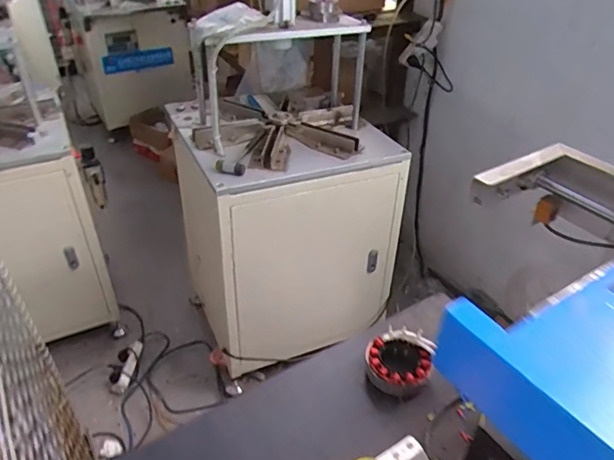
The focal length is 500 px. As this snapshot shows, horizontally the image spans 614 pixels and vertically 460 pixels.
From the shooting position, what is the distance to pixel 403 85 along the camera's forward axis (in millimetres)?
1812

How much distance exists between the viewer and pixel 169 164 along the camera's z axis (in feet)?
8.98

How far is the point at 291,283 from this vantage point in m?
1.44

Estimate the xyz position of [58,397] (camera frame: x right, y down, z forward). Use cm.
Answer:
(-57.2, 38.7, 115.8)

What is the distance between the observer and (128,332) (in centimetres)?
175.6

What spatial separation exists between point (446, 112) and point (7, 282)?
1.47m

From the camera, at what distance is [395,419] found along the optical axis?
2.136 feet

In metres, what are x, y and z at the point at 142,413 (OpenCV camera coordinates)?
(-0.489, 0.548, 1.496)

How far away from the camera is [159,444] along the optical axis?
58.8 centimetres

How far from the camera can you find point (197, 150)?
129.2 centimetres

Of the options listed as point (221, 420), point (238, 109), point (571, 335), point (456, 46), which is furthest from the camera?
point (456, 46)

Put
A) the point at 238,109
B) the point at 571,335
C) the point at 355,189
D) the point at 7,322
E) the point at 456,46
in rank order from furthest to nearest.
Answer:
the point at 456,46
the point at 238,109
the point at 355,189
the point at 7,322
the point at 571,335

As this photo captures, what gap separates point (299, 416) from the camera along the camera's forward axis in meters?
0.65

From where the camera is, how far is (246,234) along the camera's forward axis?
1279 mm

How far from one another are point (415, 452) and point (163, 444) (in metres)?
0.29

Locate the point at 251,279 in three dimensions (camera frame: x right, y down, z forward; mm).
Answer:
(-153, 137, 1384)

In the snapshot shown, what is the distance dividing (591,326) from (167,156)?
2.61m

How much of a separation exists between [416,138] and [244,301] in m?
0.93

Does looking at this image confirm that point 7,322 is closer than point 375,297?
Yes

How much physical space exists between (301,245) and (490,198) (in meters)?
0.86

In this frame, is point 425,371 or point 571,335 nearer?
point 571,335

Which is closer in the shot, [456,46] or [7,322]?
[7,322]

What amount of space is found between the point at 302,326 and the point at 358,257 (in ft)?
0.90
